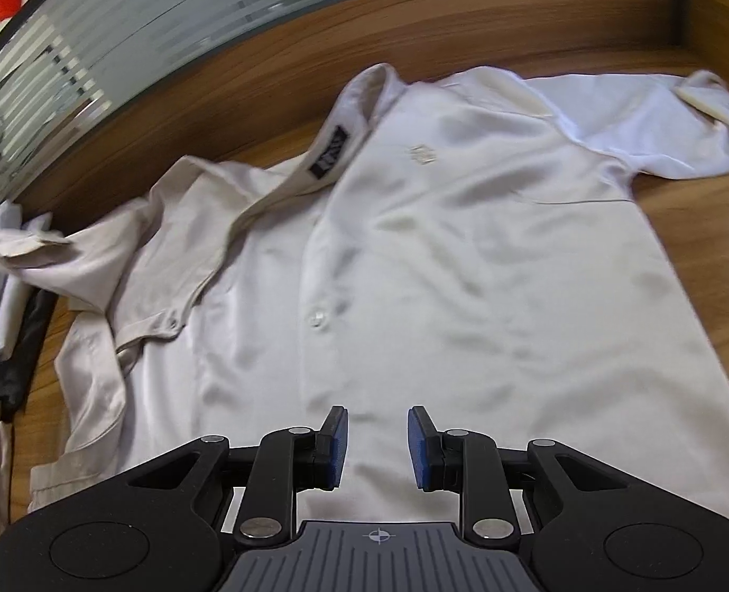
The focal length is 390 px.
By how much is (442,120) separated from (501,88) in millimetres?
88

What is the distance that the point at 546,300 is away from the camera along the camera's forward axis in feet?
0.76

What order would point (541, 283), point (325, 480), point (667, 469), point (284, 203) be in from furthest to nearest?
point (284, 203) > point (541, 283) > point (667, 469) > point (325, 480)

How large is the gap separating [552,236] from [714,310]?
5.12 inches

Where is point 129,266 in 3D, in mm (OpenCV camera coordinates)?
(-251, -34, 374)

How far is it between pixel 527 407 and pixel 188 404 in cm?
23.7

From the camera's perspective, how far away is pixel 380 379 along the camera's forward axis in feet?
0.79

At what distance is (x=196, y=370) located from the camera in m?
0.29

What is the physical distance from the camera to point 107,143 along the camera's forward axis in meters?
0.40

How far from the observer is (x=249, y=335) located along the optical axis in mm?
292

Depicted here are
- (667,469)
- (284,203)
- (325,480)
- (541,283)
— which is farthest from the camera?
(284,203)

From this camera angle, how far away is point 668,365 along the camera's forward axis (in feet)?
0.59

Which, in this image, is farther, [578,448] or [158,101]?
[158,101]

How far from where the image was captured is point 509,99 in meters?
0.33

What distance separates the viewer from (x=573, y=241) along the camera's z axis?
24.4cm

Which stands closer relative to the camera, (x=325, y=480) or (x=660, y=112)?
(x=325, y=480)

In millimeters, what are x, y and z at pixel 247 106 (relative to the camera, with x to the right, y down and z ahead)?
(-137, -220, 412)

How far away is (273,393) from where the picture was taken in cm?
25.9

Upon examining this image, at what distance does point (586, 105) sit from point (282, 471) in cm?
40.5

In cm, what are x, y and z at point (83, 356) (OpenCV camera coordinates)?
(-27.1, 5.3, 31.0)

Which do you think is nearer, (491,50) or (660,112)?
(660,112)

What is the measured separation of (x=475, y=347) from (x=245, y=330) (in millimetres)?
170

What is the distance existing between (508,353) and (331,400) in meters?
0.11
